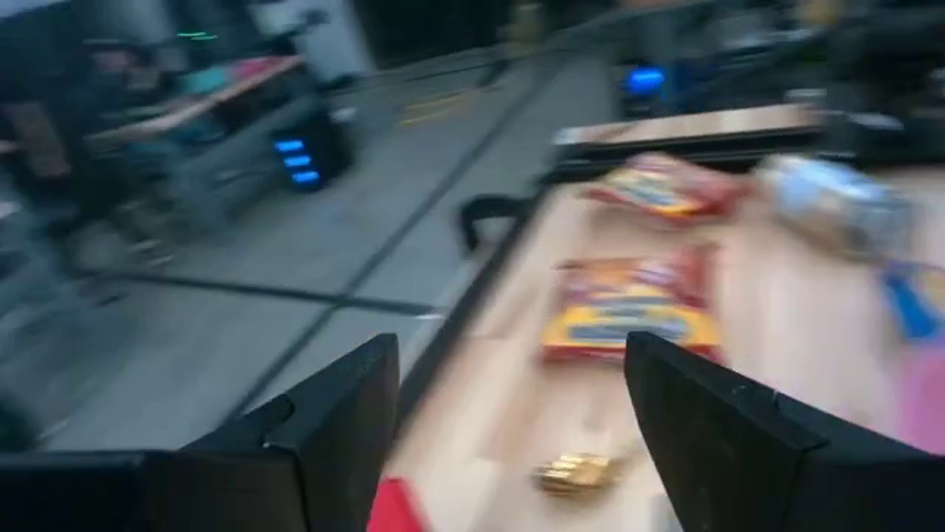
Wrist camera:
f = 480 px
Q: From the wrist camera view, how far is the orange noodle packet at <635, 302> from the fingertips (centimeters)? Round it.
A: 28
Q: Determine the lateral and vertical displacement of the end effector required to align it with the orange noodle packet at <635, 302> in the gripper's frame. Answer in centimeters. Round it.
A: right by 11, down by 9
